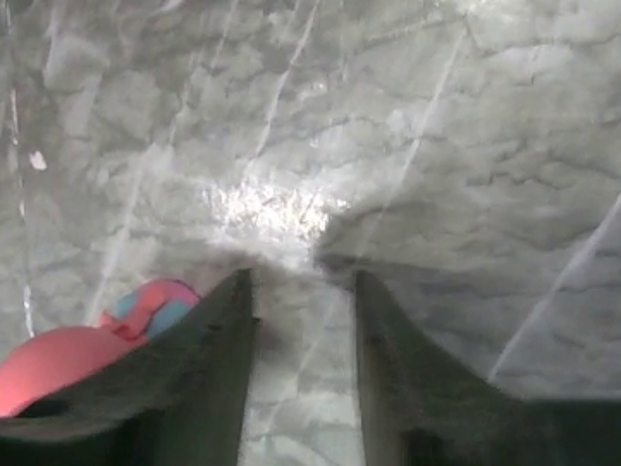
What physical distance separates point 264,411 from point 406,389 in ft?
0.35

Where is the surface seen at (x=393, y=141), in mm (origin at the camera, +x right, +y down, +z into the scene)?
(18, -20, 146)

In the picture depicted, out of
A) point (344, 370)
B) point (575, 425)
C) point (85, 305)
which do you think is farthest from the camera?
point (85, 305)

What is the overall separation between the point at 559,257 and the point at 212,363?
76 mm

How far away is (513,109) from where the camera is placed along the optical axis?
132 millimetres

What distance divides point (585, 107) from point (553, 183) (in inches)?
0.63

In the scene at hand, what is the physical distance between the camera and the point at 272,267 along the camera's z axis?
6.69 inches

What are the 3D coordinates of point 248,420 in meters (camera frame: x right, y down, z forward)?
(-0.017, 0.051, 0.187)

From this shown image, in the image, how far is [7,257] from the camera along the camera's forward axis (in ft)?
0.72

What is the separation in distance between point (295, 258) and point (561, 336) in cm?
6.4

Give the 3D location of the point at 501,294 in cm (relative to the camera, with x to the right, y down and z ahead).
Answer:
(4.1, 1.3, 14.4)

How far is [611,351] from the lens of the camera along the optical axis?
136 mm

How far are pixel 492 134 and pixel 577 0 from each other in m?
0.03

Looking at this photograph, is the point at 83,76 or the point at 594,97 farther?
the point at 83,76

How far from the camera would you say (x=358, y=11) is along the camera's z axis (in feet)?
0.47

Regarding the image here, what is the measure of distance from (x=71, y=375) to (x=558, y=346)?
0.335ft

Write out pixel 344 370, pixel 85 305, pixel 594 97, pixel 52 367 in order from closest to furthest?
pixel 594 97 < pixel 52 367 < pixel 344 370 < pixel 85 305

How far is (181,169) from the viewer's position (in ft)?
0.58

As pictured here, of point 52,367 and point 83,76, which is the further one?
point 83,76

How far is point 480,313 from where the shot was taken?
14.7 cm

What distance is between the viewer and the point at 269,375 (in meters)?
0.18

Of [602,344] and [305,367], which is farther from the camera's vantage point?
[305,367]

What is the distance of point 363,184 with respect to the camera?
0.15 metres
